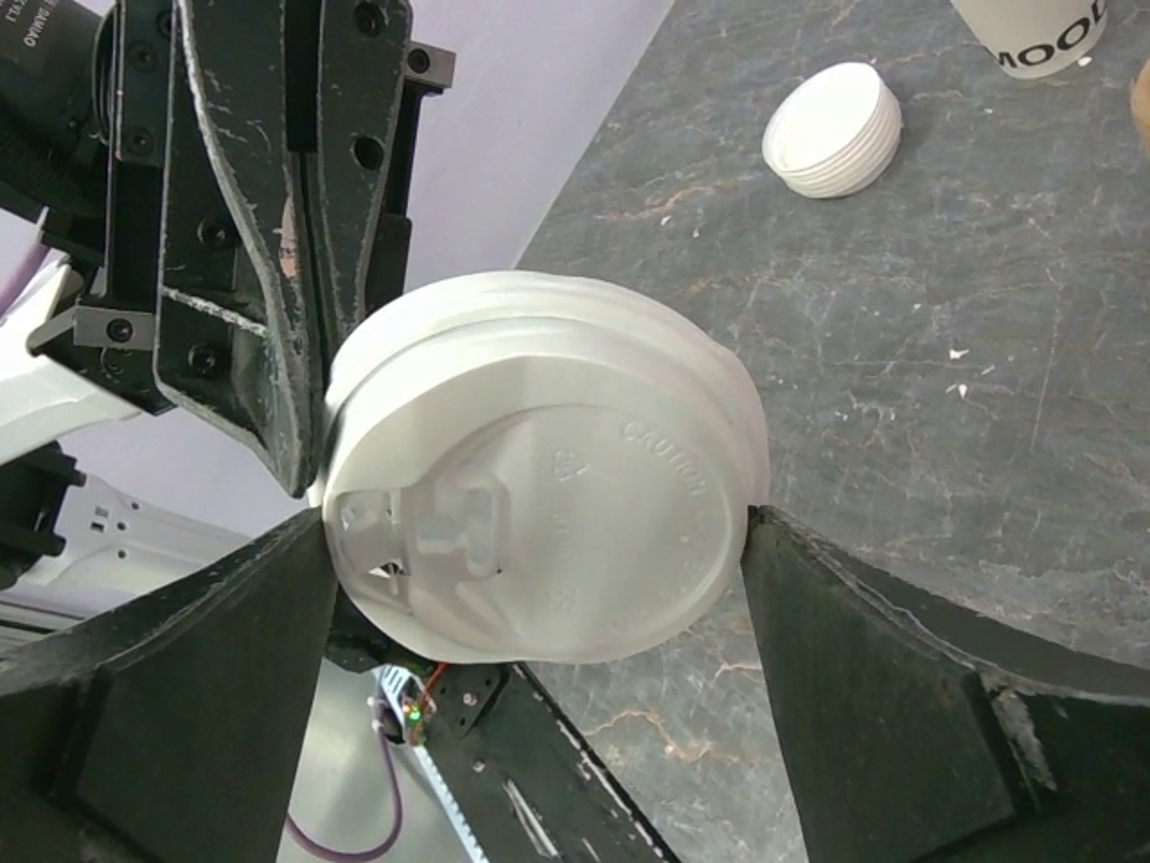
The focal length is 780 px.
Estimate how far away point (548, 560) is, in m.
0.140
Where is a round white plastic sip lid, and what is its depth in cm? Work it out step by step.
Position in the image: (541, 484)
Edge pixels: (325, 469), (765, 463)
Apparent size = √((765 - 325)² + (469 - 463)²) = 440 px
True size ≈ 7.7 cm
Depth = focal length · true size / apparent size = 780 · 7.7 / 440 = 13.7 cm
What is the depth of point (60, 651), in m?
0.080
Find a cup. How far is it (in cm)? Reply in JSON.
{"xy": [1039, 35], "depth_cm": 46.5}
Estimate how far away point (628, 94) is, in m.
0.835
